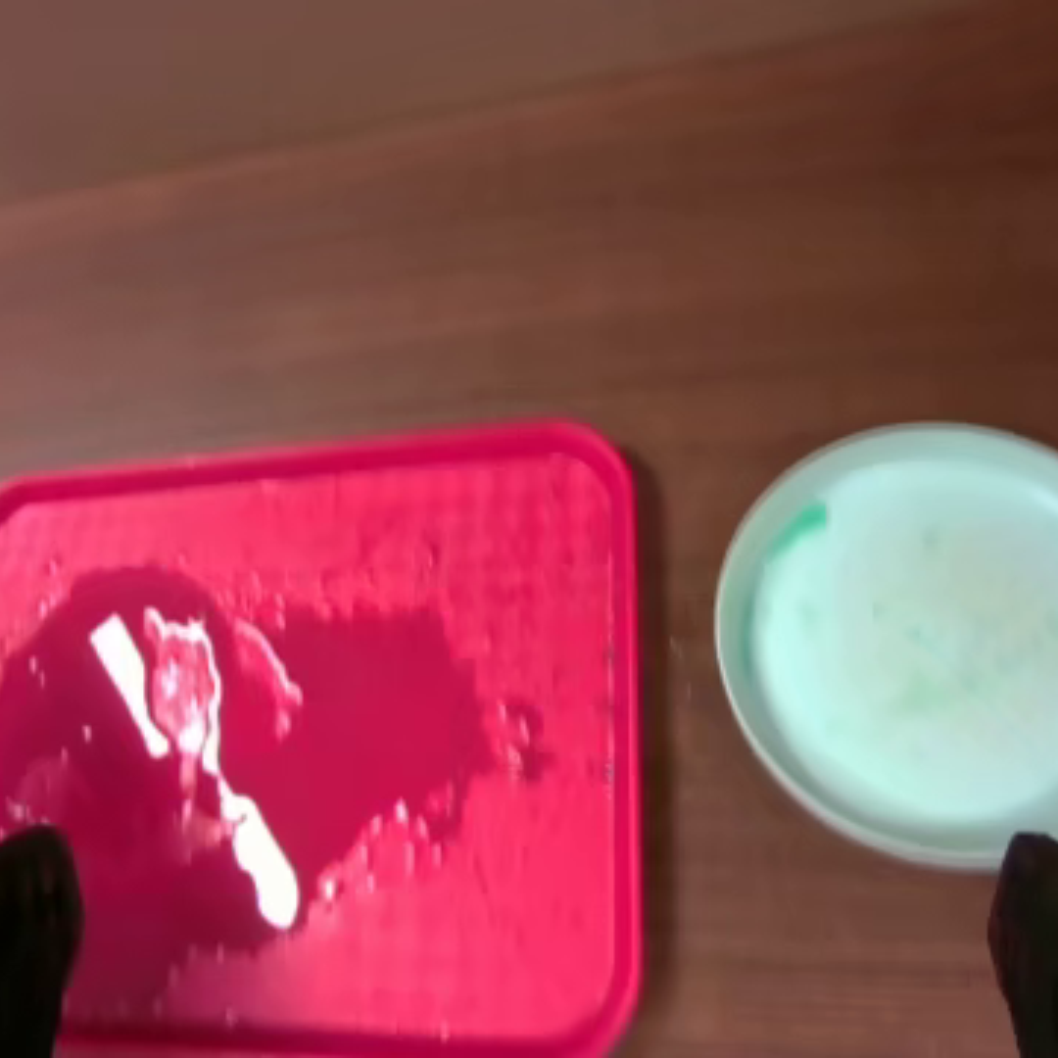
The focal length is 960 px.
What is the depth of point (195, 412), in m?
0.57
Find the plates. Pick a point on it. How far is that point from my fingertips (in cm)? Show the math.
Where the fingertips would meet: at (533, 875), depth ≈ 9.5 cm
Plates: at (956, 630), depth ≈ 41.1 cm
Forward = object depth - fingertip depth = 41.1 - 9.5 = 31.6 cm
Right of the fingertips ≈ 18.2 cm
Down from the fingertips ≈ 1.1 cm
Straight-line distance = √(forward² + right² + down²) = √(31.6² + 18.2² + 1.1²) = 36.5 cm
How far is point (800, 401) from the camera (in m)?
0.48
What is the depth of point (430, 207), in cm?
59.8
